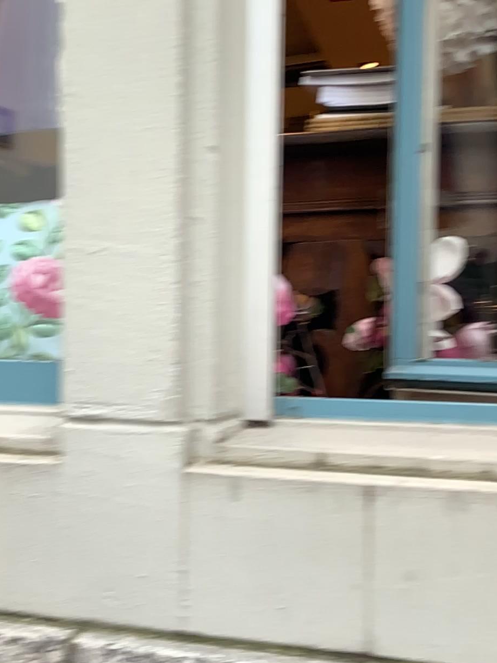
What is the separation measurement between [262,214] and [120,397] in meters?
0.21

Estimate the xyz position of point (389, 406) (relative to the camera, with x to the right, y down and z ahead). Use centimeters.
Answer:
(14, 7, 85)

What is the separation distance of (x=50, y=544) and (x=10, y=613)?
77 mm

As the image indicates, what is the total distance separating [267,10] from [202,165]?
164 millimetres

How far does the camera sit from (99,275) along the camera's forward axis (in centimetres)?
78

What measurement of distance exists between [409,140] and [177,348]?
698mm

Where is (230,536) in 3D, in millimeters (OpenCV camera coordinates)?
(-15, 170, 717)

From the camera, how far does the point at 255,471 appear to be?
71 centimetres

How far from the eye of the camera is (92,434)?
2.50ft

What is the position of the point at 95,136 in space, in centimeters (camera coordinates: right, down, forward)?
(-13, -17, 76)

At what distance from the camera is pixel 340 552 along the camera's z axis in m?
0.69

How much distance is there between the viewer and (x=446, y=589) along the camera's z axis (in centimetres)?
67

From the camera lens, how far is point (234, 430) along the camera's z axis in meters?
0.80

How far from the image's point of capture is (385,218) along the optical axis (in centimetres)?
144

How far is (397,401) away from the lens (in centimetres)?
90

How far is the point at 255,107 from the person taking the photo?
2.65ft
